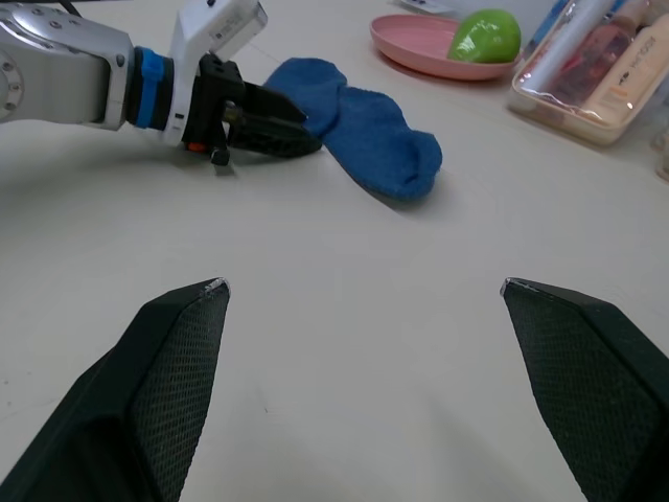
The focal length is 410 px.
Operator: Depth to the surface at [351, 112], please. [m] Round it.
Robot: 0.35 metres.
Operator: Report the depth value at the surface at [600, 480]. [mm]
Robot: 67 millimetres.
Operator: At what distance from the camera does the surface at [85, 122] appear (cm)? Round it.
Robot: 25 centimetres.
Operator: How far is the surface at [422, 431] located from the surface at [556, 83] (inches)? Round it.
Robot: 16 inches.
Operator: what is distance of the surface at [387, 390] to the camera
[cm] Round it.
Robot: 18 centimetres.
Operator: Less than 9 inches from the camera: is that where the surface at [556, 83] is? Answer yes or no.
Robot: No.
